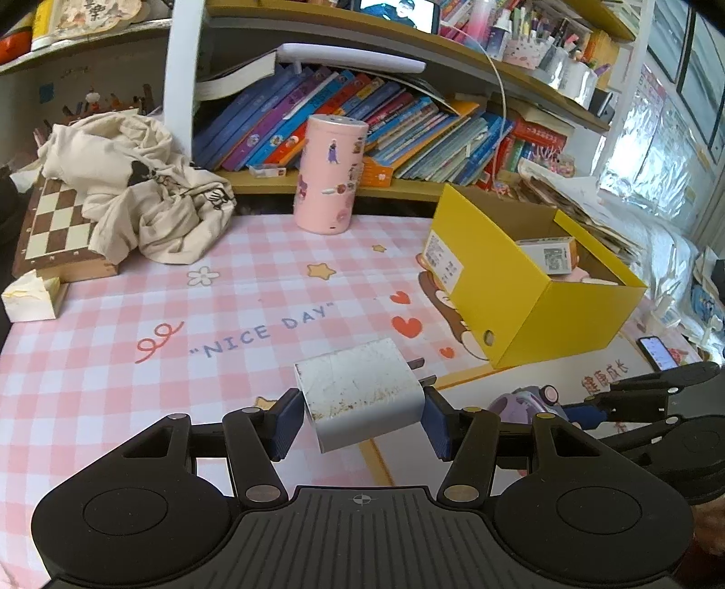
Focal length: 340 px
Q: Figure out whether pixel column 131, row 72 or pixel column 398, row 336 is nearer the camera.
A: Pixel column 398, row 336
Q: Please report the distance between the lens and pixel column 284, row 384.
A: 275mm
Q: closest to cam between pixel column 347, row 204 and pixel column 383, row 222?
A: Pixel column 347, row 204
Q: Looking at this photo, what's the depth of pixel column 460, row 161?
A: 655mm
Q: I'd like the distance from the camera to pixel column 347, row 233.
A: 494mm
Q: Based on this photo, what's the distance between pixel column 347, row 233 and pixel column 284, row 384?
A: 286mm
